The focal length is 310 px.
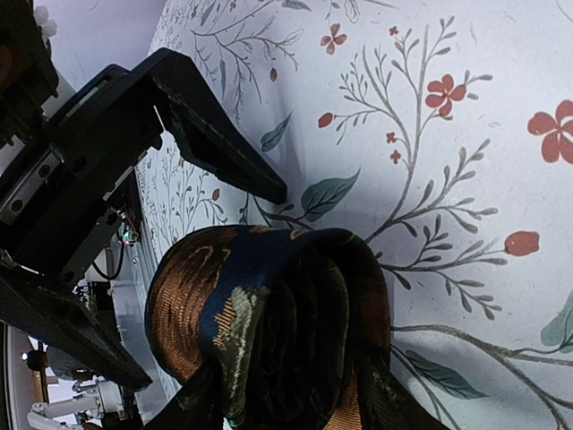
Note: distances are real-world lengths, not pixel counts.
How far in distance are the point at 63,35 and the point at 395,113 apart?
62.0 centimetres

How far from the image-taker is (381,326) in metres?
0.089

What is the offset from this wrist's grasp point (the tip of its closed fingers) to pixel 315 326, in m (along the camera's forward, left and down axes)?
(0.000, -0.008, -0.016)

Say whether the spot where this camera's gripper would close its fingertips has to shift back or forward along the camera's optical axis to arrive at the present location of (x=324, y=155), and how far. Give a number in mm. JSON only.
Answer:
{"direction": "forward", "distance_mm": 23}

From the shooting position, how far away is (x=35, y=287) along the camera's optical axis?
96 mm

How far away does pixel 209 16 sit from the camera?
22.8 centimetres

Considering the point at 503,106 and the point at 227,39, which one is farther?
the point at 227,39

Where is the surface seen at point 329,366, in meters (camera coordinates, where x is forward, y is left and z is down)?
(0.092, -0.014, 0.051)

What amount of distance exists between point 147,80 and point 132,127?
0.023m

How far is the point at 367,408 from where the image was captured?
7.8 centimetres

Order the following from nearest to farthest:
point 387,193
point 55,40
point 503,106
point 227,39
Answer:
point 503,106, point 387,193, point 227,39, point 55,40

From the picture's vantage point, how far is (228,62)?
0.616ft

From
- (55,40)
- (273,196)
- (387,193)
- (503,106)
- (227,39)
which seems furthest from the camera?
(55,40)

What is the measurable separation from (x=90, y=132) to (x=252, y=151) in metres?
0.069

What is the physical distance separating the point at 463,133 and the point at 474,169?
0.011 metres

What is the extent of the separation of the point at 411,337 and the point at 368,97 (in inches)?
3.18

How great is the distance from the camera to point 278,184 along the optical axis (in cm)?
12.5

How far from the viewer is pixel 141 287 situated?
0.384 m

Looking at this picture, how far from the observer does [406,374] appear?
0.084 m

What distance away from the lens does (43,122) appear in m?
0.106

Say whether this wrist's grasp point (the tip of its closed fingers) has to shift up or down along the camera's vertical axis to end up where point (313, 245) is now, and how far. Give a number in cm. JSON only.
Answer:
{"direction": "up", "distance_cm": 4.4}

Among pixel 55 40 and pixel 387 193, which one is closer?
pixel 387 193

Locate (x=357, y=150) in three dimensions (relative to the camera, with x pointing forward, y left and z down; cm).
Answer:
(10.3, -2.4, -2.2)

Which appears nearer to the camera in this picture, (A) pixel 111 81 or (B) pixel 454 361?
(B) pixel 454 361

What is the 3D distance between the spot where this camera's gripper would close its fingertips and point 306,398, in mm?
11

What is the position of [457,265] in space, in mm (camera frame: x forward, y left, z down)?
(74, -46, 14)
